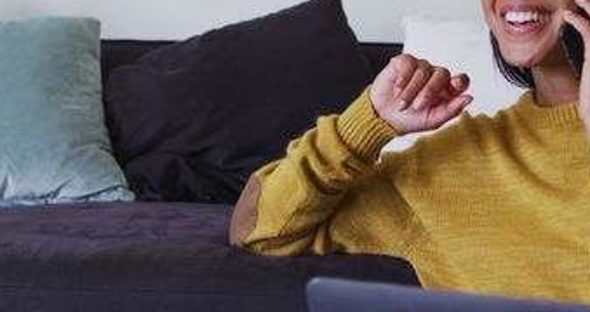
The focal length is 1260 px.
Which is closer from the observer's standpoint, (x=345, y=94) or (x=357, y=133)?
(x=357, y=133)

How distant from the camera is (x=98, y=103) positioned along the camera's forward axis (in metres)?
2.88

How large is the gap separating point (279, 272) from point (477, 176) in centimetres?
52

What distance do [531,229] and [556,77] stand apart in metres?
0.20

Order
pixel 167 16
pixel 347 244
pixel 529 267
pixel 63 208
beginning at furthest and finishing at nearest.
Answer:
pixel 167 16 → pixel 63 208 → pixel 347 244 → pixel 529 267

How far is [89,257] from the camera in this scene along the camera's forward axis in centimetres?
209

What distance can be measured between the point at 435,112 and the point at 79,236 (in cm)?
90

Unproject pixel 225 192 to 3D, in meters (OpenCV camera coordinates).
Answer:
(-0.15, 0.08, 2.74)

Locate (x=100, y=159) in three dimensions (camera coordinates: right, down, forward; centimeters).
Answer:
(-42, 1, 274)

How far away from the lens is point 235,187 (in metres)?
2.74

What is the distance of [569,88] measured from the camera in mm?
1540

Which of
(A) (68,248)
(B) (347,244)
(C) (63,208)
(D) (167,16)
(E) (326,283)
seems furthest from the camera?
(D) (167,16)

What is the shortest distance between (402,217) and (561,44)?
32 cm

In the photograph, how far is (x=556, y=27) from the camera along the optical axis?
1476 mm

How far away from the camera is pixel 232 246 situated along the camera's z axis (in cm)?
206

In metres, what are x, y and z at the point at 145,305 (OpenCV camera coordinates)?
(-0.24, 0.24, 2.03)

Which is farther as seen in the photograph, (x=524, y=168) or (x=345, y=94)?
(x=345, y=94)

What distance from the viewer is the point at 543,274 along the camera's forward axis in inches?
56.1

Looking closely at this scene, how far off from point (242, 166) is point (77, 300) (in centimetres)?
77

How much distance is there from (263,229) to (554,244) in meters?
0.50

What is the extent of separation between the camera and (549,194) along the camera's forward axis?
1461 millimetres

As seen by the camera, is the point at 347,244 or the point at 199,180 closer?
the point at 347,244

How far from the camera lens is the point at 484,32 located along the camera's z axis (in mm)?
2745
